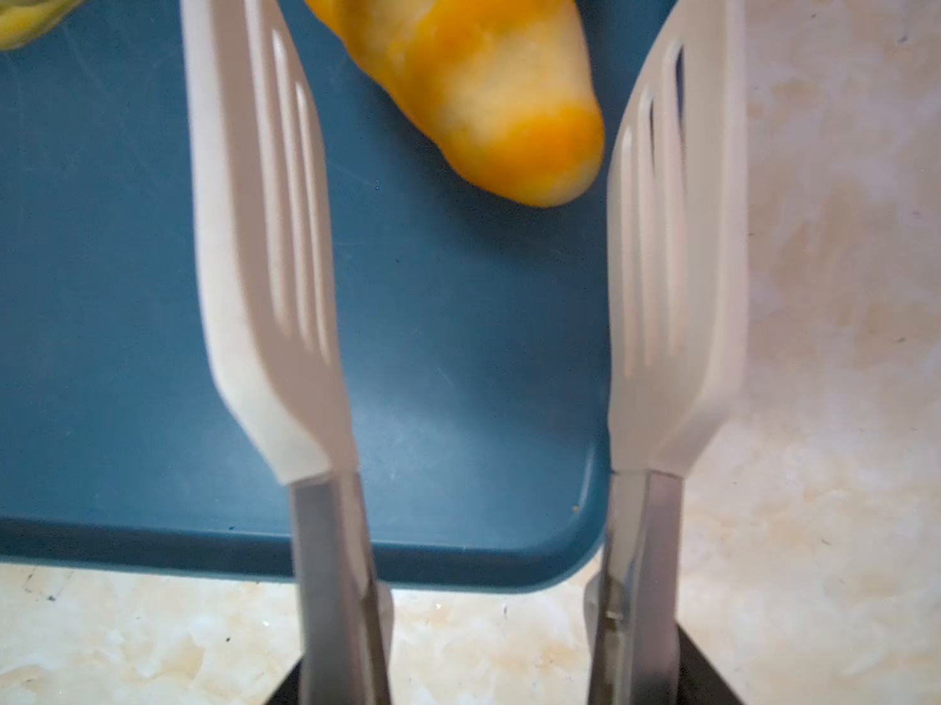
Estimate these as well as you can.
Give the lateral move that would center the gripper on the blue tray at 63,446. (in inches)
5.9 inches to the left
